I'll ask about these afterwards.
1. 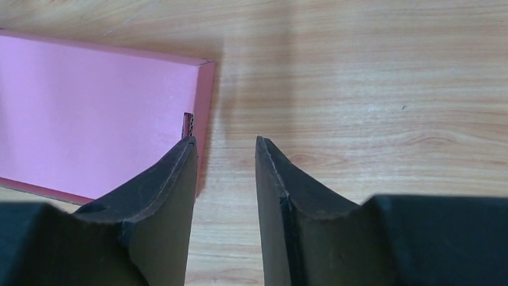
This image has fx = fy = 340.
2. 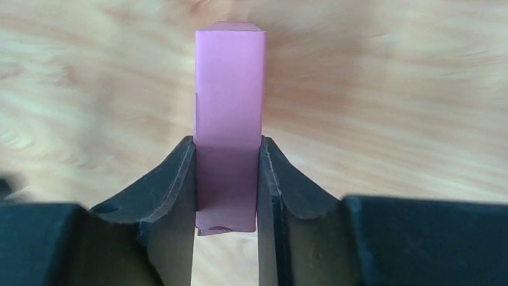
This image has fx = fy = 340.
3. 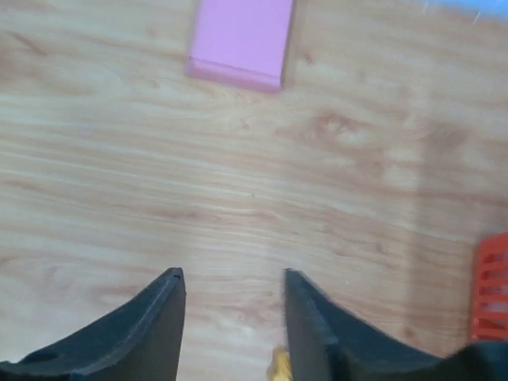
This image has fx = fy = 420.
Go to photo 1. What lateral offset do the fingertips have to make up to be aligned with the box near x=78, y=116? Left: 7 cm.
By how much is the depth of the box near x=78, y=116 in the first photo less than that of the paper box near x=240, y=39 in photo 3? 20 cm.
